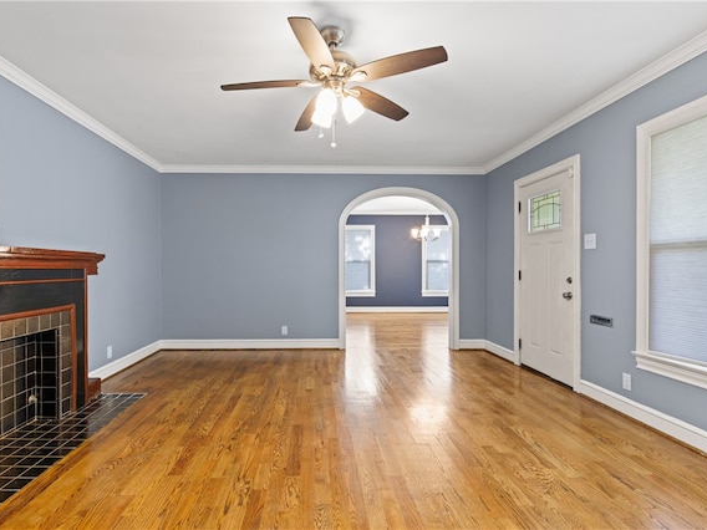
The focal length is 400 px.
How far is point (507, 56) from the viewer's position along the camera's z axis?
8.94ft

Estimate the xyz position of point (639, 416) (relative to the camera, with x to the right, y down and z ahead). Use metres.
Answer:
(2.14, 1.14, 3.03)

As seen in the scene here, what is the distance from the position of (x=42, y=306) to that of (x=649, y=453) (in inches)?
165

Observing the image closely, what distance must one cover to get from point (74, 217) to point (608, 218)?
15.6ft

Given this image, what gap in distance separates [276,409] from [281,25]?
2.76 metres

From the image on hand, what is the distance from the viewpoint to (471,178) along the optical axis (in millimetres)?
5835

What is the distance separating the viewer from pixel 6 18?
223cm

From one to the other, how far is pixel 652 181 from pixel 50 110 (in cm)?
481

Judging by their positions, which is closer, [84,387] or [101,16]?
[101,16]

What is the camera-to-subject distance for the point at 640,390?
9.99 ft

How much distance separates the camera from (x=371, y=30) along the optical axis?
2394 mm

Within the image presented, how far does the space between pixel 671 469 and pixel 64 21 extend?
437cm

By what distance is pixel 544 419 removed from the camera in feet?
10.1

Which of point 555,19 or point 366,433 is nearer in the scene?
point 555,19

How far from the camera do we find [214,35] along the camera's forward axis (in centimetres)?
243

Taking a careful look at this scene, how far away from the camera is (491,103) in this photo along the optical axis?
354cm

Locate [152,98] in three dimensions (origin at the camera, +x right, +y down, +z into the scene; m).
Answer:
(-1.72, -1.42, 3.34)

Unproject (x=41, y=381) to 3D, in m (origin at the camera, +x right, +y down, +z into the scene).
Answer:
(-2.36, 0.88, 2.95)

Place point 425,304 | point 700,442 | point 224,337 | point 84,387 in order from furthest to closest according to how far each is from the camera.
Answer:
1. point 425,304
2. point 224,337
3. point 84,387
4. point 700,442

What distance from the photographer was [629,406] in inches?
123

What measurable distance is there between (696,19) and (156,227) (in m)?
5.71

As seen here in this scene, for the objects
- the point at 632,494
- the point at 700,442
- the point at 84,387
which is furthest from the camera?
the point at 84,387
